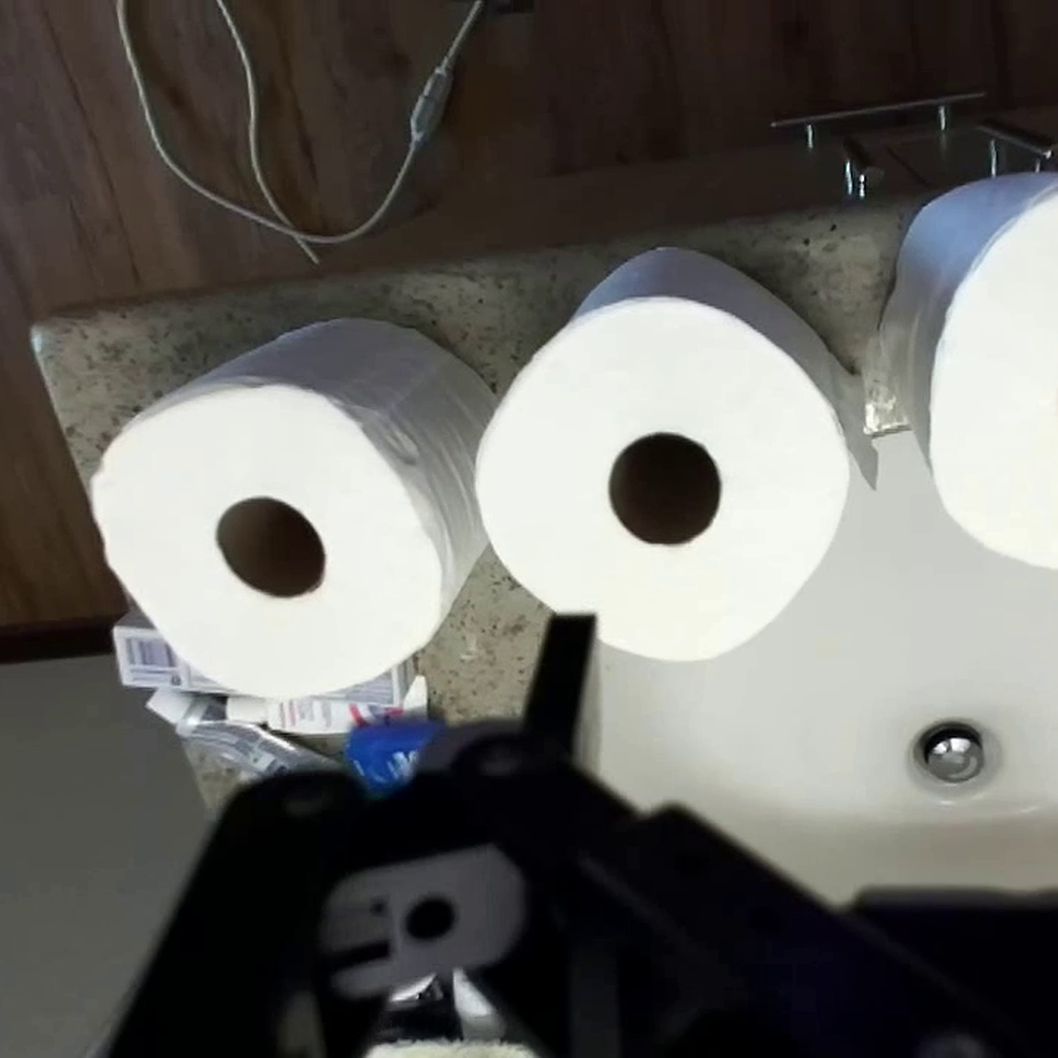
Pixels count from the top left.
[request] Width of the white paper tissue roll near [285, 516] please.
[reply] 17 centimetres
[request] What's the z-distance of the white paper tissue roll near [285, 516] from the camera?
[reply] 43 centimetres
